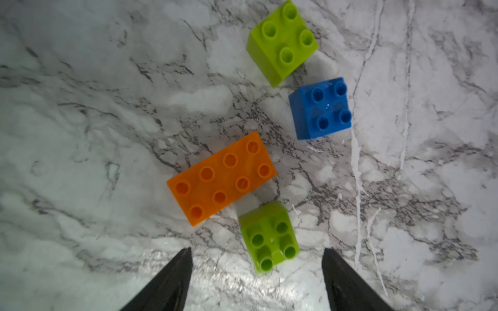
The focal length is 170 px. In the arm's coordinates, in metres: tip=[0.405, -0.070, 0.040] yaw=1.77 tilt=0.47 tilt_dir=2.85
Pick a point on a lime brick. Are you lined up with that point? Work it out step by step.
Lime brick: at (269, 236)
Going straight down, the gripper lands at: (250, 247)
Offset right in the picture ≈ 0.012 m
Offset up in the picture ≈ 0.004 m
Picture right, in the arm's axes = (cos(yaw), sin(yaw)) = (cos(1.77), sin(1.77)) = (-0.198, 0.980)
Picture up, in the arm's axes = (-sin(yaw), cos(yaw)) = (-0.980, -0.198)
Move = offset right × picture right + offset up × picture up = 0.012 × (-0.198, 0.980) + 0.004 × (-0.980, -0.198) = (-0.006, 0.011) m
Goal = tip + move = (0.405, -0.070) + (-0.006, 0.011) = (0.399, -0.059) m
Length of the move = √((-0.006)² + 0.011²) = 0.013 m
Lined up (within 0.02 m)? 0.013 < 0.02, so yes
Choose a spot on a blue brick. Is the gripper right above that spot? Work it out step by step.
Blue brick: at (320, 107)
Going straight down, the gripper lands at: (250, 247)
Offset right in the picture ≈ 0.046 m
Offset up in the picture ≈ 0.080 m
Picture right, in the arm's axes = (cos(yaw), sin(yaw)) = (cos(1.77), sin(1.77)) = (-0.198, 0.980)
Picture up, in the arm's axes = (-sin(yaw), cos(yaw)) = (-0.980, -0.198)
Move = offset right × picture right + offset up × picture up = 0.046 × (-0.198, 0.980) + 0.080 × (-0.980, -0.198) = (-0.088, 0.029) m
Goal = tip + move = (0.405, -0.070) + (-0.088, 0.029) = (0.317, -0.041) m
Length of the move = √((-0.088)² + 0.029²) = 0.093 m
Lined up (within 0.02 m)? 0.093 ≥ 0.02, so no
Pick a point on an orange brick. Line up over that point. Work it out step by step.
Orange brick: at (220, 177)
Going straight down, the gripper lands at: (250, 247)
Offset right in the picture ≈ -0.017 m
Offset up in the picture ≈ 0.038 m
Picture right, in the arm's axes = (cos(yaw), sin(yaw)) = (cos(1.77), sin(1.77)) = (-0.198, 0.980)
Picture up, in the arm's axes = (-sin(yaw), cos(yaw)) = (-0.980, -0.198)
Move = offset right × picture right + offset up × picture up = -0.017 × (-0.198, 0.980) + 0.038 × (-0.980, -0.198) = (-0.034, -0.024) m
Goal = tip + move = (0.405, -0.070) + (-0.034, -0.024) = (0.371, -0.094) m
Length of the move = √((-0.034)² + (-0.024)²) = 0.042 m
Lined up to begin with (within 0.02 m)? 0.042 ≥ 0.02, so no
